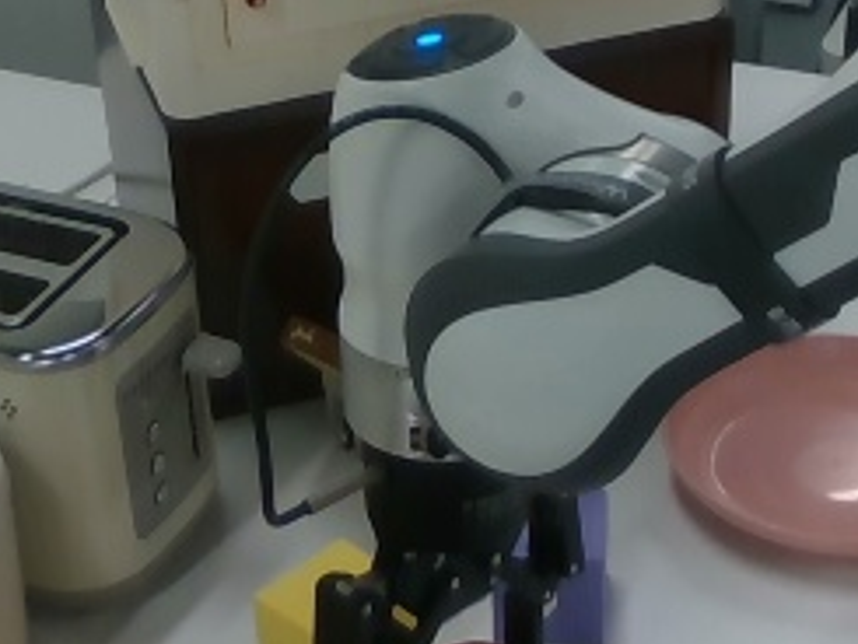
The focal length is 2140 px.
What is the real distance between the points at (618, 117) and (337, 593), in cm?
25.4
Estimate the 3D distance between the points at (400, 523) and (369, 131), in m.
0.19
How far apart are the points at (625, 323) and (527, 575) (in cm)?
29.7
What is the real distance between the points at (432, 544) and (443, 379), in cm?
18.9
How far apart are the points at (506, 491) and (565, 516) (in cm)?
9.0
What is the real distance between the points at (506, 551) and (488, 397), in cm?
23.9
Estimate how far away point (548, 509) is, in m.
1.00
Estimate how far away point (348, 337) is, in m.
0.90
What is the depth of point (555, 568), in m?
1.02
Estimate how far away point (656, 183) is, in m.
0.80
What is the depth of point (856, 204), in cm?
67.6
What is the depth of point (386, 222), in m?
0.85
